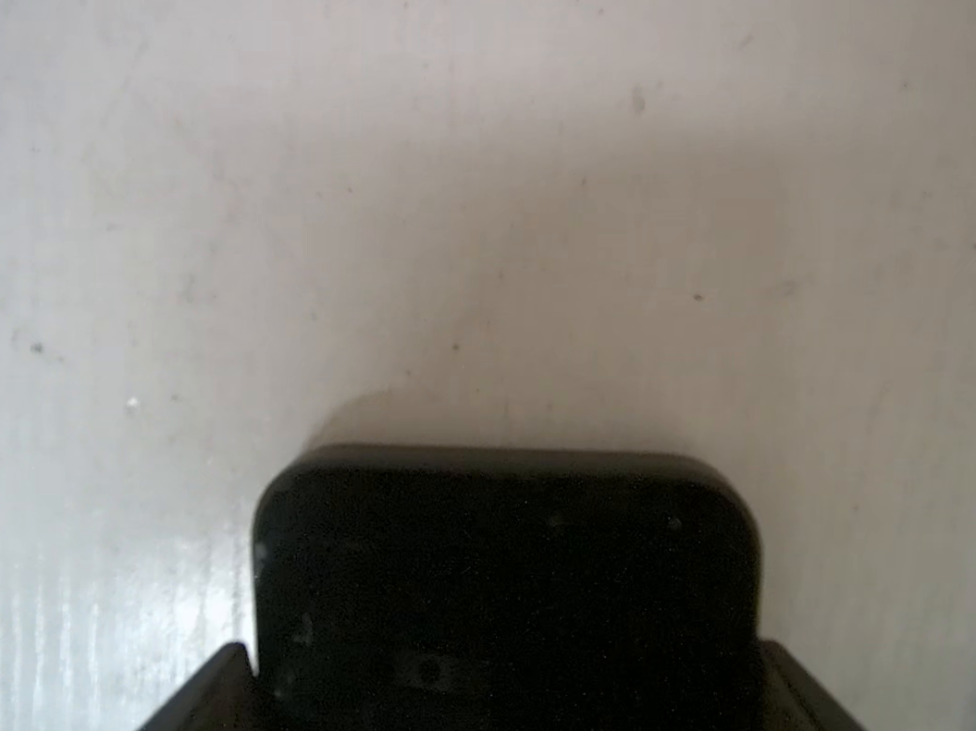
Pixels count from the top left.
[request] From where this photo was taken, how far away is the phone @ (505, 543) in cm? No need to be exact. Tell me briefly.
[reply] Around 8 centimetres.
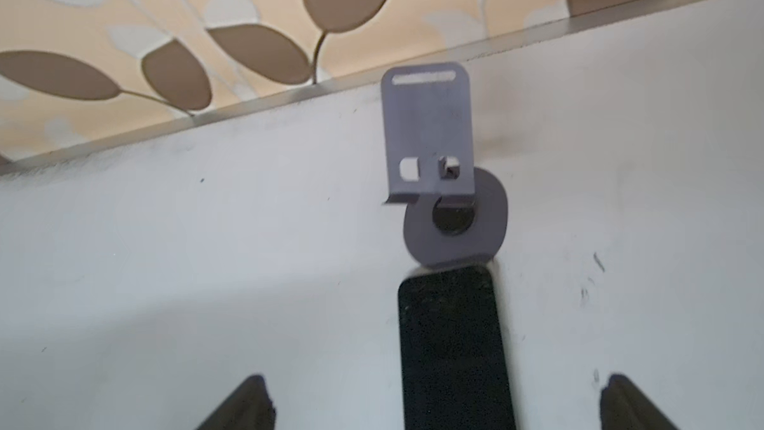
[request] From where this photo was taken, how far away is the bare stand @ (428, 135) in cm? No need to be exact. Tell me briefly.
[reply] Around 27 centimetres.
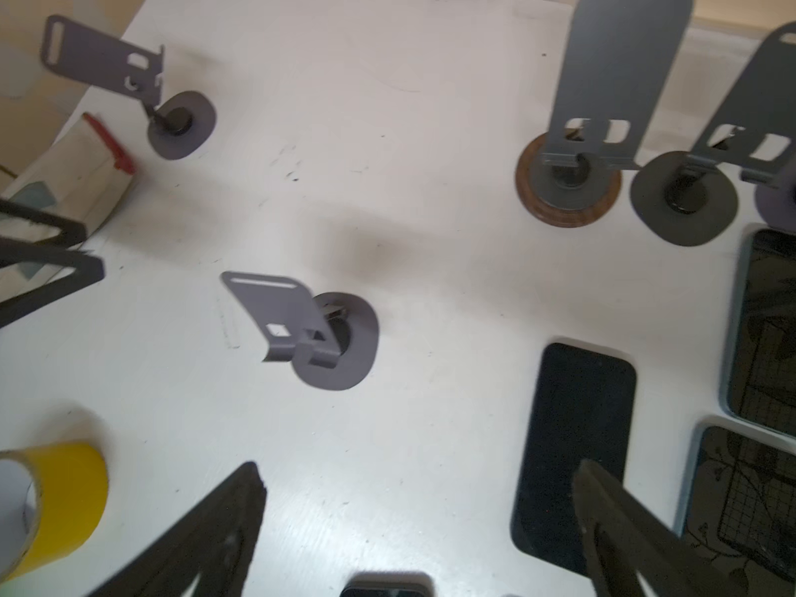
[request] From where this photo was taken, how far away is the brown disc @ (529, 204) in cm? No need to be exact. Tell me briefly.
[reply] Around 31 centimetres.
